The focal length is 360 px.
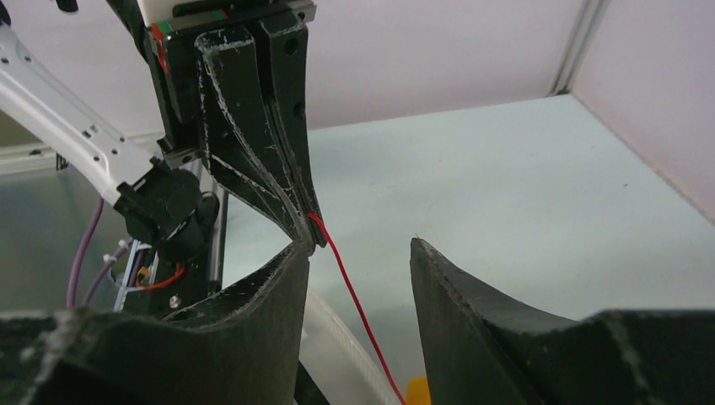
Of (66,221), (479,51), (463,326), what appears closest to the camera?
(463,326)

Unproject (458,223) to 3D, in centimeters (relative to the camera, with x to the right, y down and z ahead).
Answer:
(14.5, 2.8, 53.8)

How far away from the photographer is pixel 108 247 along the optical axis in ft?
1.740

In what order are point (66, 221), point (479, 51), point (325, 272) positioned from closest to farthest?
point (325, 272), point (66, 221), point (479, 51)

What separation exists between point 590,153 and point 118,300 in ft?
2.517

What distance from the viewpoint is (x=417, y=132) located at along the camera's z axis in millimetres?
686

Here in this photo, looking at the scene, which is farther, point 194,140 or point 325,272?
point 325,272

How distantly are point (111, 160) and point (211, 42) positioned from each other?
322 millimetres

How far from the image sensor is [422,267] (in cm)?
11.6

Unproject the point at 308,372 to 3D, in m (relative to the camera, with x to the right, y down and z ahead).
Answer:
(-0.039, 0.126, 0.271)

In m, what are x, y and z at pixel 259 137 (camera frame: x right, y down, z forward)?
(-0.049, -0.032, 0.175)

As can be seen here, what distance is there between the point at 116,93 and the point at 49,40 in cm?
11.1

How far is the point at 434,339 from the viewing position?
0.096 meters

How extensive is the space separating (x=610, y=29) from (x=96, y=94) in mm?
939

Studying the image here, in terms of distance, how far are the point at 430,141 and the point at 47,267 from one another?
0.630m

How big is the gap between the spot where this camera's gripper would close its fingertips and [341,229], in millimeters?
390

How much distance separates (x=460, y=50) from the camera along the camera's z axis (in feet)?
2.320

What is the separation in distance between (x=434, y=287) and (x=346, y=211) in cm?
46.7

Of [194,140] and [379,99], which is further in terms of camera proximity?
[379,99]

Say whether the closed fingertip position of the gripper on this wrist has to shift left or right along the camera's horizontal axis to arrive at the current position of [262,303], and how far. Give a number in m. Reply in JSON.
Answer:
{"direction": "left", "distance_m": 0.021}

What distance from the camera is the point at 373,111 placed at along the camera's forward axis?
0.775 metres

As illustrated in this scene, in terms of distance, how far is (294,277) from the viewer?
0.111 meters

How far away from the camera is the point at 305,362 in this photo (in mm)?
276

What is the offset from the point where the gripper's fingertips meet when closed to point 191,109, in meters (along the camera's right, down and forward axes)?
(-0.079, -0.062, 0.021)

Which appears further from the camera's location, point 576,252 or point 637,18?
point 637,18

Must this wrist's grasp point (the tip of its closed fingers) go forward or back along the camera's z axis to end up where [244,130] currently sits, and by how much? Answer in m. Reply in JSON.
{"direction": "forward", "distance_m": 0.019}

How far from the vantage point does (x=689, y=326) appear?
33 mm
